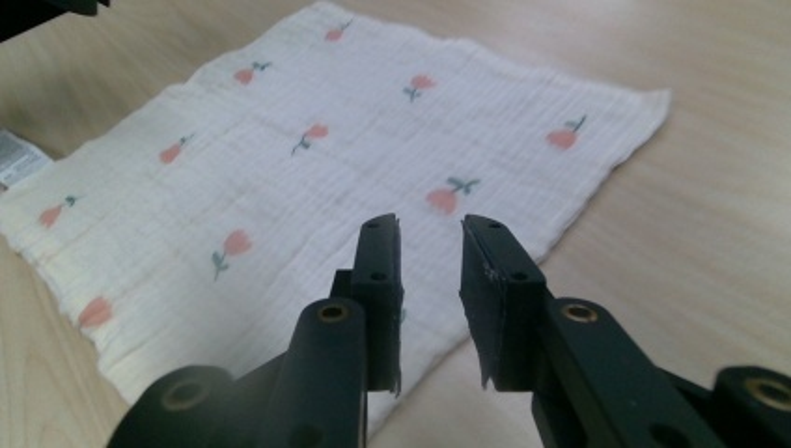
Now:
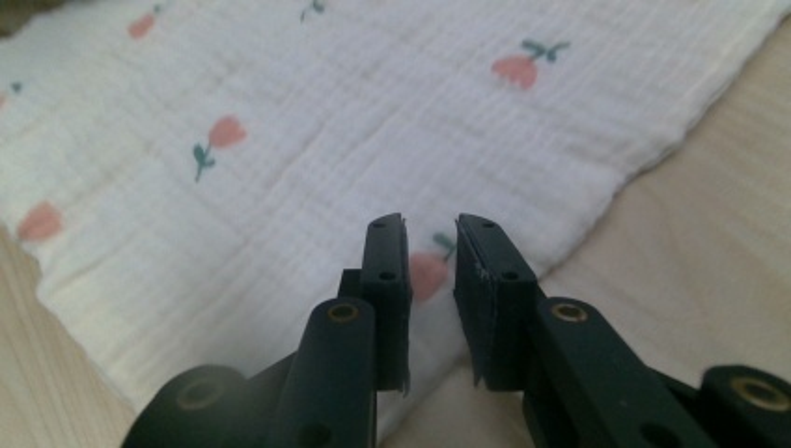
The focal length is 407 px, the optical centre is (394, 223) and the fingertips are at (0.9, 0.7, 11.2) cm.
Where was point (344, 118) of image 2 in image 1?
[322, 234]
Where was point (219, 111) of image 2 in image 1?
[231, 226]
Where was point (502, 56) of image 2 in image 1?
[434, 189]
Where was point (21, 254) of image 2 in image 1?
[79, 336]
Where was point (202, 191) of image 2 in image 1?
[219, 288]
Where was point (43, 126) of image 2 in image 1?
[94, 233]
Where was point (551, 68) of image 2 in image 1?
[466, 198]
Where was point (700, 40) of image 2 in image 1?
[562, 182]
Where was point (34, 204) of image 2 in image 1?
[92, 298]
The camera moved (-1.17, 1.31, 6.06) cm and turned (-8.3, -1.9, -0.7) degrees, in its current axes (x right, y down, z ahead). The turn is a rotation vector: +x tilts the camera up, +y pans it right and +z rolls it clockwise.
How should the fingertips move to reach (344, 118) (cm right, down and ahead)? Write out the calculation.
In image 1: (322, 234)
Lens distortion: small
Without the rotation = (322, 234) rotated by (8.3, 1.9, 0.7) degrees = (336, 174)
Parallax in y = 174 - 118 = 56 px
Pixels from centre = 174 - 223 = -49 px
Depth = (focal length * move down - pixels from centre * move ahead) / parallax = (407 * 1.31 - (-49) * 6.06) / 56 = (533.17 - (-296.94)) / 56 = 830.11 / 56 = 14.8 cm
Right of the camera = (x - centre x) * depth / focal length = (344 - 394) * 14.8 / 407 = -1.8 cm
Down from the camera = (y - centre y) * depth / focal length = (118 - 223) * 14.8 / 407 = -3.8 cm
Offset = (right, down, depth) - fingertips = (-1.8, -3.8, 14.8) - (0.9, 0.7, 11.2) = (-2.7, -4.5, 3.6) cm
Between the fingers? no
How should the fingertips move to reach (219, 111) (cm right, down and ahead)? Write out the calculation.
In image 1: (231, 226)
Lens distortion: small
Without the rotation = (231, 226) rotated by (8.3, 1.9, 0.7) degrees = (245, 165)
Parallax in y = 165 - 111 = 54 px
Pixels from centre = 165 - 223 = -58 px
Depth = (focal length * move down - pixels from centre * move ahead) / parallax = (407 * 1.31 - (-58) * 6.06) / 54 = (533.17 - (-351.48)) / 54 = 884.65 / 54 = 16.4 cm
Right of the camera = (x - centre x) * depth / focal length = (219 - 394) * 16.4 / 407 = -7.1 cm
Down from the camera = (y - centre y) * depth / focal length = (111 - 223) * 16.4 / 407 = -4.5 cm
Offset = (right, down, depth) - fingertips = (-7.1, -4.5, 16.4) - (0.9, 0.7, 11.2) = (-8.0, -5.2, 5.2) cm
Between the fingers? no
